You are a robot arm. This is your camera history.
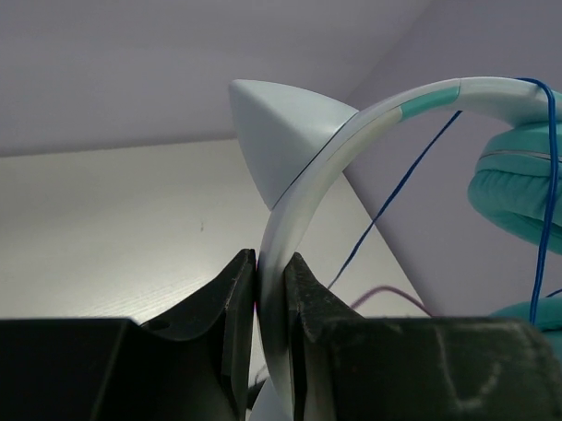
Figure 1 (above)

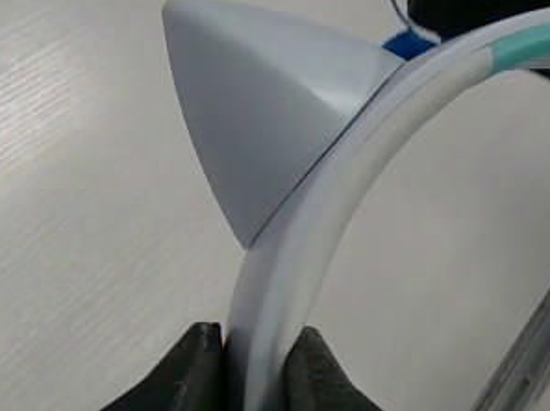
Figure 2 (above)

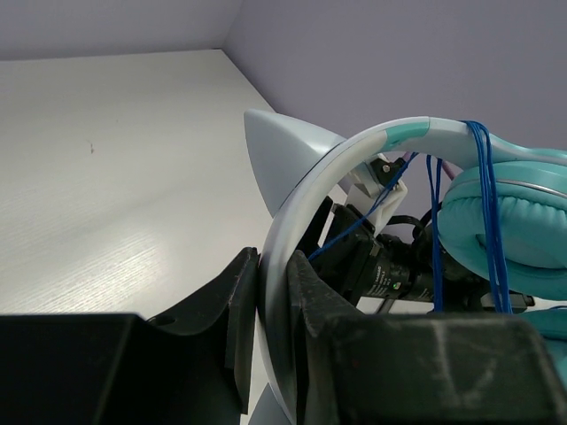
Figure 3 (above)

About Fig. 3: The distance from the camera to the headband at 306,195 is 5.4 inches.
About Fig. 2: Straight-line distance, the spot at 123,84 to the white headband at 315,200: 11.9 inches.
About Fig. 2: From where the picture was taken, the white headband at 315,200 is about 4.9 inches away.
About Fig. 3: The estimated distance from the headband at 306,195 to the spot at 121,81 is 24.8 inches.
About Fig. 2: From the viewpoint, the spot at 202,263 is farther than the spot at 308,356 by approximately 10.9 inches.
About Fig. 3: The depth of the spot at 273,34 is 31.1 inches.
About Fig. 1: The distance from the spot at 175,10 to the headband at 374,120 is 18.1 inches.
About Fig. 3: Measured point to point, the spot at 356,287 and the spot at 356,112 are 22.0 inches apart.
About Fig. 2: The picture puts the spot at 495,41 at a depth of 5.1 inches.
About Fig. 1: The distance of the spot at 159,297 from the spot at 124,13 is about 15.5 inches.
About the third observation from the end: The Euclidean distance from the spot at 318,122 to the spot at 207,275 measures 20.7 inches.
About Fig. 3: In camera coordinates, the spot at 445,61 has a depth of 24.7 inches.
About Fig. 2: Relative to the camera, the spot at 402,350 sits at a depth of 17.4 inches.
